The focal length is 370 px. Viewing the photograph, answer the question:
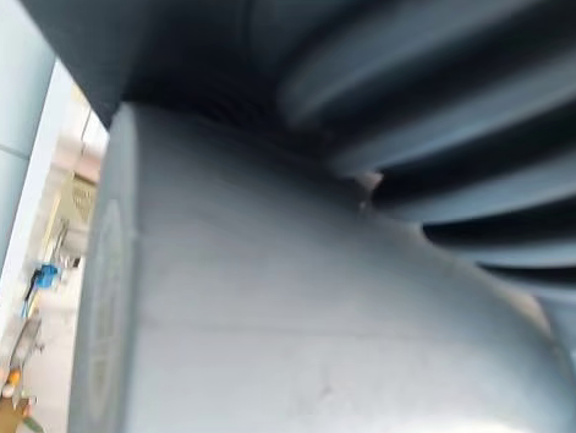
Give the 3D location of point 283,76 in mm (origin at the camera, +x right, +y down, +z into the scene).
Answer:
(-1, -23, 65)

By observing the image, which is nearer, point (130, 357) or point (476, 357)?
point (130, 357)

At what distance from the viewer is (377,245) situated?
0.238 ft

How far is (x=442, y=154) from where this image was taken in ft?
0.21

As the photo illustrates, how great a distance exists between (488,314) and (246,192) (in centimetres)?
5.9

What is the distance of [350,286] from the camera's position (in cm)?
6.8

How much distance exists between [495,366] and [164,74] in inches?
3.45

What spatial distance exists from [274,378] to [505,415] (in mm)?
53

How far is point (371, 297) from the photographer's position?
0.226 feet

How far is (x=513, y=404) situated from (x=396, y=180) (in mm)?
55

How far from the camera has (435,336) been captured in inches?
2.85

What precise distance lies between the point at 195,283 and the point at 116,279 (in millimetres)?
13

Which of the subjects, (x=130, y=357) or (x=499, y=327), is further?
(x=499, y=327)

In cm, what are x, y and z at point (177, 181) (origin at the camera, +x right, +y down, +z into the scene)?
(-1.8, -0.6, 6.3)

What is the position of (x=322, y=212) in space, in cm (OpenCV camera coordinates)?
(0.6, -0.1, 7.0)

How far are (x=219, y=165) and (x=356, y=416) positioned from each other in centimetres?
5.0

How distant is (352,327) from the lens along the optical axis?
0.07m

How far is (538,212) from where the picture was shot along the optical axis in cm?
6.3

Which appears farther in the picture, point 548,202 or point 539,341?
point 539,341

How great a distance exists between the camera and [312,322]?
6.3 centimetres

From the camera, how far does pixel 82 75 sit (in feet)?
0.23
